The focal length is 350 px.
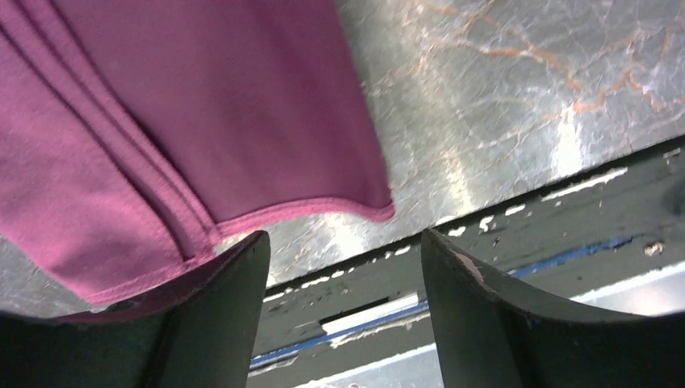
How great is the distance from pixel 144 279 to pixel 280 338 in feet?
0.36

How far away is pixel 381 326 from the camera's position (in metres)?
0.25

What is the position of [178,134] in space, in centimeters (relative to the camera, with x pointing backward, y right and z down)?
(-14.3, -7.0, -2.5)

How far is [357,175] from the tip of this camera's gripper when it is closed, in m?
0.03

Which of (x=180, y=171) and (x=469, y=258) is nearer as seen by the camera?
(x=469, y=258)

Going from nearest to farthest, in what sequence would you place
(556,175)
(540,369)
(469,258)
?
(540,369)
(469,258)
(556,175)

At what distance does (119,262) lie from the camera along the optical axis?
0.554 feet

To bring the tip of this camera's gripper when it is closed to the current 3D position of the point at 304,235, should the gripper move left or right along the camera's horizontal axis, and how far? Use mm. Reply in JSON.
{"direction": "left", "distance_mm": 22}

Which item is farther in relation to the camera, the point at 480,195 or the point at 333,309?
the point at 333,309

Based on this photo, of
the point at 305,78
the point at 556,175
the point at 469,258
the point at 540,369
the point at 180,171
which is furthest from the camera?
the point at 556,175

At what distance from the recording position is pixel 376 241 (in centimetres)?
19.8

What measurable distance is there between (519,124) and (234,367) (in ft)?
0.50

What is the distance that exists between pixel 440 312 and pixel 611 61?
0.425ft

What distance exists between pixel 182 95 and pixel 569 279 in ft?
0.86

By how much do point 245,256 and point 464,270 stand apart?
0.224ft

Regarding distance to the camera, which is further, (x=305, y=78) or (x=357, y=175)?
(x=357, y=175)

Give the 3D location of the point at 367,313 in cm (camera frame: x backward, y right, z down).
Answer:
(-24.0, 1.4, 8.1)

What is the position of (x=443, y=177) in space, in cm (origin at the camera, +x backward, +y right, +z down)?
(-17.5, 4.8, -0.9)

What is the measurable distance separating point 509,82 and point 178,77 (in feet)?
0.43

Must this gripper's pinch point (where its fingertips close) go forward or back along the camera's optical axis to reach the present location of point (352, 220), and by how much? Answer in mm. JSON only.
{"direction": "forward", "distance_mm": 36}

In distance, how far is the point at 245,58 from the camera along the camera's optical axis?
127 mm

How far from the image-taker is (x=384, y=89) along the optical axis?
14.2 centimetres

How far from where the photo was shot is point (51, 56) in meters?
0.12

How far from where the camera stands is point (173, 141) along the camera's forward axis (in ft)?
0.47

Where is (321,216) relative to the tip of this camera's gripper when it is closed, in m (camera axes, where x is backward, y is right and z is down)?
(-0.032, -0.012, -0.008)

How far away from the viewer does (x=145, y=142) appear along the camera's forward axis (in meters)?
0.14

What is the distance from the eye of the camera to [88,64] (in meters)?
0.12
